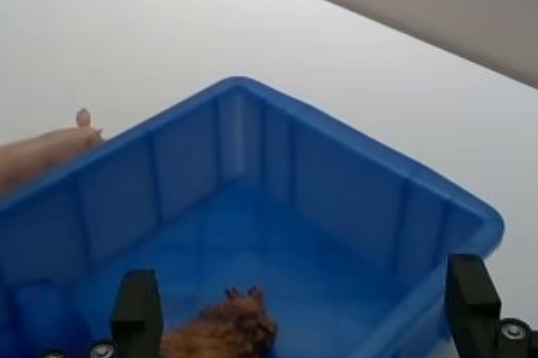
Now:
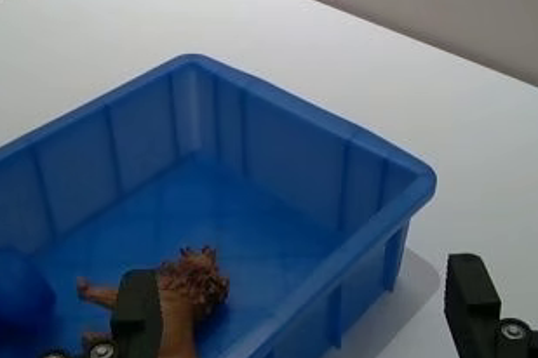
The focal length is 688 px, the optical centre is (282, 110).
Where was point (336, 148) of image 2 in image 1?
[394, 185]
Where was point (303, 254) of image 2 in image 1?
[354, 296]
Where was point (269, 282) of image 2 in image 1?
[317, 326]
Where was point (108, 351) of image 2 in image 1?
on the gripper
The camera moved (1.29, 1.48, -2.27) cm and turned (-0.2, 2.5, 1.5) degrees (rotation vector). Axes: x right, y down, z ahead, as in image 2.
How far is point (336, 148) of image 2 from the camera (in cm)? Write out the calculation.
In image 1: (394, 185)
Lens distortion: small
Without the rotation = (394, 185) rotated by (0.2, -2.5, -1.5) degrees = (365, 180)
Disparity in y = 180 − 148 = 32 px
Pixels from centre = 180 − 110 = 70 px
Depth = (focal length × move down − pixels from centre × move ahead) / disparity = (688 × 1.48 − 70 × (-2.27)) / 32 = (1018.24 − (-158.9)) / 32 = 1177.14 / 32 = 36.8 cm
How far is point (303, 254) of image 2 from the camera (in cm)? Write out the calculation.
In image 1: (354, 296)
Lens distortion: small
Without the rotation = (354, 296) rotated by (0.2, -2.5, -1.5) degrees = (329, 291)
Disparity in y = 291 − 254 = 37 px
Pixels from centre = 291 − 110 = 181 px
Depth = (focal length × move down − pixels from centre × move ahead) / disparity = (688 × 1.48 − 181 × (-2.27)) / 37 = (1018.24 − (-410.87)) / 37 = 1429.11 / 37 = 38.6 cm
